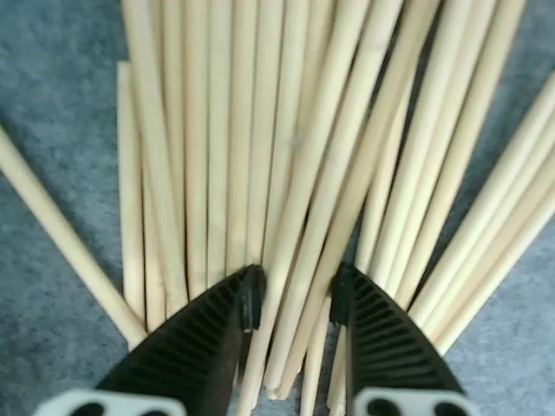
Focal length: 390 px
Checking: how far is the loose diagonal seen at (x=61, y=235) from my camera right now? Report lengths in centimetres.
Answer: 12.2 cm
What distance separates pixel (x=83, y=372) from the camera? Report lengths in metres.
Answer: 0.154 m
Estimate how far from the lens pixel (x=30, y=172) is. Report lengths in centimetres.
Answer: 11.4 cm
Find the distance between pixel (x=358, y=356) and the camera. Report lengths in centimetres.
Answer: 8.9 cm
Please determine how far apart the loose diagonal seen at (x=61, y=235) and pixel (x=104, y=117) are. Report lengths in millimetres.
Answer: 41 mm
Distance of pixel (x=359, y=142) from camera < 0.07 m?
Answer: no
